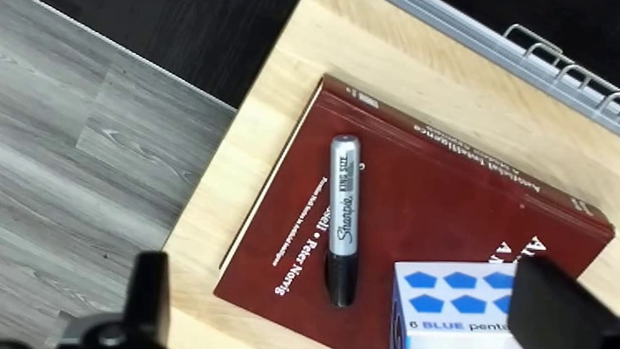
measured depth of the point at (159, 222) ... 1517 mm
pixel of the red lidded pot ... not found
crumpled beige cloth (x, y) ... not visible
sensor-to-point at (254, 300) distance ... 526 mm
